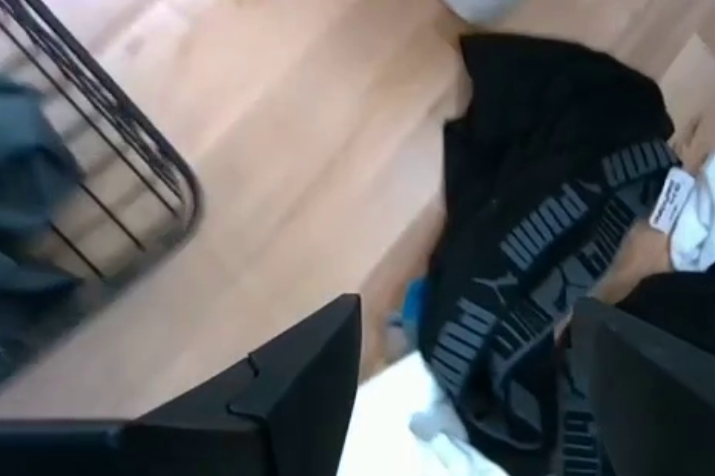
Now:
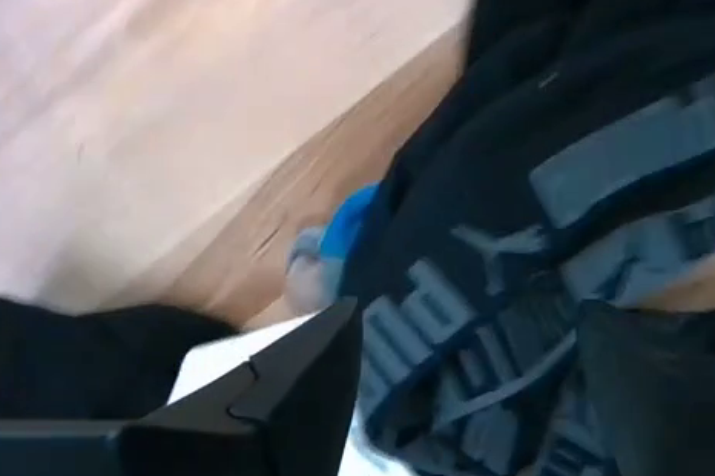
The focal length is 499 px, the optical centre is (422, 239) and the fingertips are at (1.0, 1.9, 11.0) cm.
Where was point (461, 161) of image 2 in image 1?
[464, 248]
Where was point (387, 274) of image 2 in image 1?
[445, 310]
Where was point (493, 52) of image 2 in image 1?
[461, 198]
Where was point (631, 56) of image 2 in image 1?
[528, 182]
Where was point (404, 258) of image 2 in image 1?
[452, 298]
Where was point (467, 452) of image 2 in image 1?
[515, 412]
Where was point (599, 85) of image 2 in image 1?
[518, 199]
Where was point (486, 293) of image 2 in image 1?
[501, 304]
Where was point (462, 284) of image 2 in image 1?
[485, 305]
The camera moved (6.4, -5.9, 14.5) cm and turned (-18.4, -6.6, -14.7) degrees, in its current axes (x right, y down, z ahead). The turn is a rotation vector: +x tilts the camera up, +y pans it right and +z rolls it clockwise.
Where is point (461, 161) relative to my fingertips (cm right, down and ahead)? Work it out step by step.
Same point in image 1: (464, 248)
Lens distortion: small
Corrected for the turn = (464, 248) rotated by (18.4, 6.6, 14.7) degrees = (543, 102)
Parallax in x = 543 - 461 = 82 px
Pixels from centre = 543 - 422 = 121 px
Depth = (focal length * move right - pixels from centre * move ahead) / parallax = (499 * 6.4 - 121 * 14.5) / 82 = (3193.6 - 1754.5) / 82 = 1439.1 / 82 = 17.5 cm
Right of the camera = (x - centre x) * depth / focal length = (461 - 422) * 17.5 / 499 = 1.4 cm
Down from the camera = (y - centre y) * depth / focal length = (161 - 239) * 17.5 / 499 = -2.7 cm
From the fingertips = (right, down, depth) - fingertips = (1.4, -2.7, 17.5) - (1.0, 1.9, 11.0) = (0.4, -4.6, 6.5) cm
Between the fingers? no
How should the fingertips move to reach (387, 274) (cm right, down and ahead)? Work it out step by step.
Same point in image 1: (445, 310)
Lens distortion: small
Corrected for the turn = (445, 310) rotated by (18.4, 6.6, 14.7) degrees = (505, 161)
Parallax in x = 505 - 387 = 118 px
Pixels from centre = 505 - 422 = 83 px
Depth = (focal length * move right - pixels from centre * move ahead) / parallax = (499 * 6.4 - 83 * 14.5) / 118 = (3193.6 - 1203.5) / 118 = 1990.1 / 118 = 16.9 cm
Right of the camera = (x - centre x) * depth / focal length = (387 - 422) * 16.9 / 499 = -1.2 cm
Down from the camera = (y - centre y) * depth / focal length = (274 - 239) * 16.9 / 499 = 1.2 cm
From the fingertips = (right, down, depth) - fingertips = (-1.2, 1.2, 16.9) - (1.0, 1.9, 11.0) = (-2.2, -0.7, 5.9) cm
Between the fingers? no
